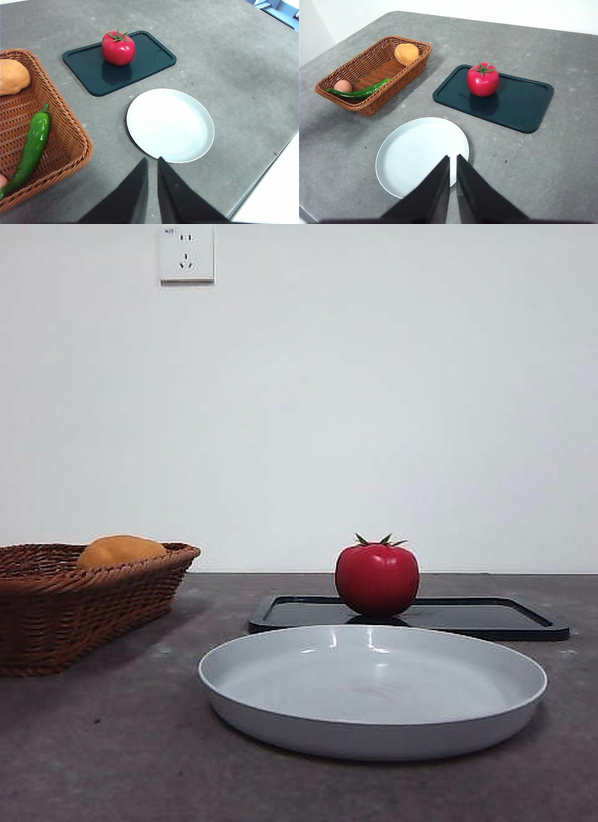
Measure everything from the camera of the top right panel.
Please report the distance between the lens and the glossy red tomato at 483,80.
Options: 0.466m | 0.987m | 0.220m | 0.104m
0.466m
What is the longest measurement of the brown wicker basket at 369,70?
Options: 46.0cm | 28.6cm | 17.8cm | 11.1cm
28.6cm
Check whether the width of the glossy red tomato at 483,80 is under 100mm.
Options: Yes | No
Yes
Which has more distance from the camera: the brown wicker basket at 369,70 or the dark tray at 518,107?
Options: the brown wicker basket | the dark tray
the brown wicker basket
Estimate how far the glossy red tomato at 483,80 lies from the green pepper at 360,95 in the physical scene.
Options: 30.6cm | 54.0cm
30.6cm
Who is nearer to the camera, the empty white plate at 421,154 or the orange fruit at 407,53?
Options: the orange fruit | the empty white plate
the empty white plate
